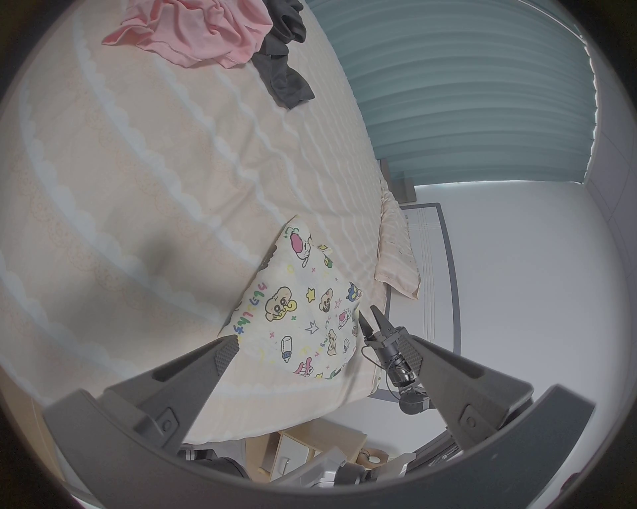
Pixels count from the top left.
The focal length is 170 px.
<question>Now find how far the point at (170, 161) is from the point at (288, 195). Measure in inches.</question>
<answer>6.8 in</answer>
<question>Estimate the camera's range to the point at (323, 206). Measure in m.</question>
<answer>0.359 m</answer>
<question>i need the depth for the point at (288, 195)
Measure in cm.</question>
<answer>26.2 cm</answer>
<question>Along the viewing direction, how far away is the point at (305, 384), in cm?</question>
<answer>27.6 cm</answer>
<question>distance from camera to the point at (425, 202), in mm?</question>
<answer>1364 mm</answer>
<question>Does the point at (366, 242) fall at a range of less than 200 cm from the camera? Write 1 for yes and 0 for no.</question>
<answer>1</answer>
